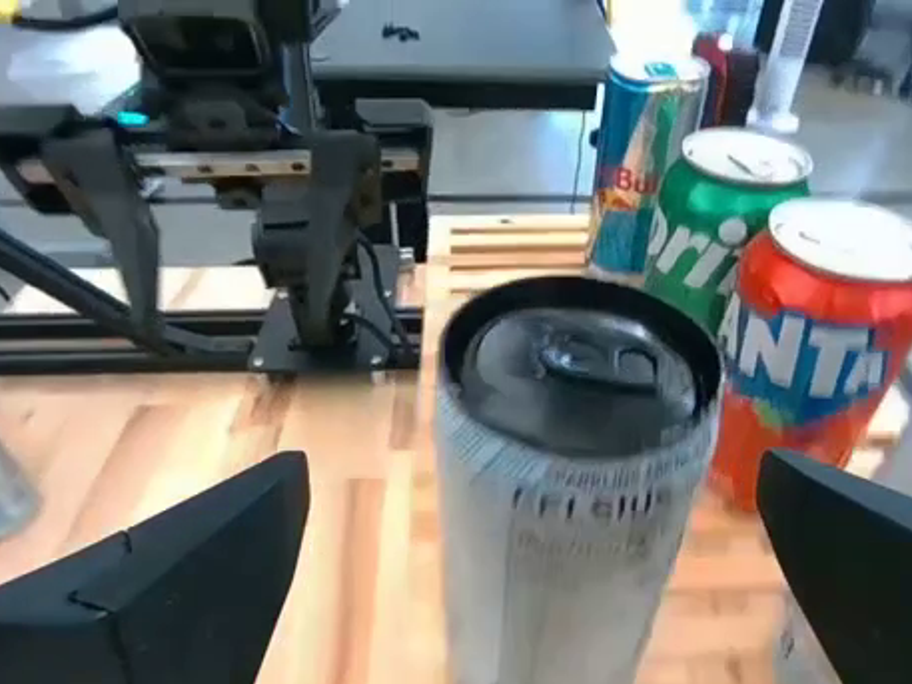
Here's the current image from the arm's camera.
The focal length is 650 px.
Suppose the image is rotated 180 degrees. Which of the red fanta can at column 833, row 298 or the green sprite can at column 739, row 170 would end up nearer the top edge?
The red fanta can

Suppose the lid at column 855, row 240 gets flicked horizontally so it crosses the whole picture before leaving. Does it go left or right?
Left

